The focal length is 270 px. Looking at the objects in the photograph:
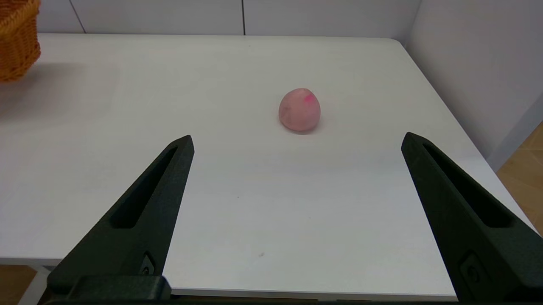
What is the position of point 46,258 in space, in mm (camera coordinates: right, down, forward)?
(-210, 97, 253)

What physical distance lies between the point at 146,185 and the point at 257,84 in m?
0.425

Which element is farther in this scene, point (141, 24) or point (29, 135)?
point (141, 24)

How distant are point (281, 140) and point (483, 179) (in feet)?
0.823

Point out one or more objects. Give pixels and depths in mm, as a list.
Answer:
- basket (17, 38): 425 mm
- peach (298, 109): 371 mm

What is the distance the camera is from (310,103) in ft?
1.224

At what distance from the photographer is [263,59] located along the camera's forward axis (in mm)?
568

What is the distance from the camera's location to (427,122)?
40.8 centimetres

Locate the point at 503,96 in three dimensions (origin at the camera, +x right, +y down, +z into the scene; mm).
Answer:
(307, -77, 360)

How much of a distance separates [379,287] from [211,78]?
1.407 ft

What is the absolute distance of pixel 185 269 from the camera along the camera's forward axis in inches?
9.67

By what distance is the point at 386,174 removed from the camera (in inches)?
13.01

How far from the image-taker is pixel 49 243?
264 millimetres

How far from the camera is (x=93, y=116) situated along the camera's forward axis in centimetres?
41.9

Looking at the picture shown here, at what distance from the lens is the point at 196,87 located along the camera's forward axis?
486mm

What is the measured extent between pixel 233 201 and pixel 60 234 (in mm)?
174

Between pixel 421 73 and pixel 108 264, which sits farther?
pixel 421 73

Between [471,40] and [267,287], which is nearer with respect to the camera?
[267,287]
